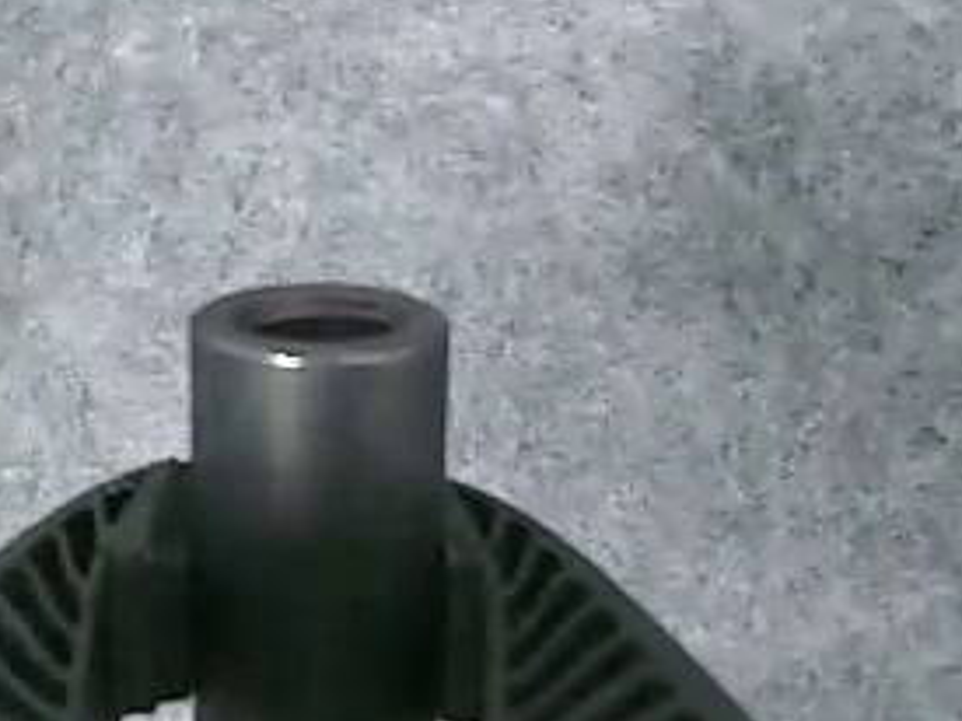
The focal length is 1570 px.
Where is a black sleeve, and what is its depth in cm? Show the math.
Pixel: (313, 523)
Endpoints: (190, 551), (442, 551)
Size in pixels = 442 − 190 = 252 px
Real size ≈ 1.9 cm
Depth = focal length × real size ÷ size in pixels = 1570 × 1.9 ÷ 252 = 11.8 cm
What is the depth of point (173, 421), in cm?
22.2
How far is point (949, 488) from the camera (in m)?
0.202
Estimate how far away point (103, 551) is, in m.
0.117
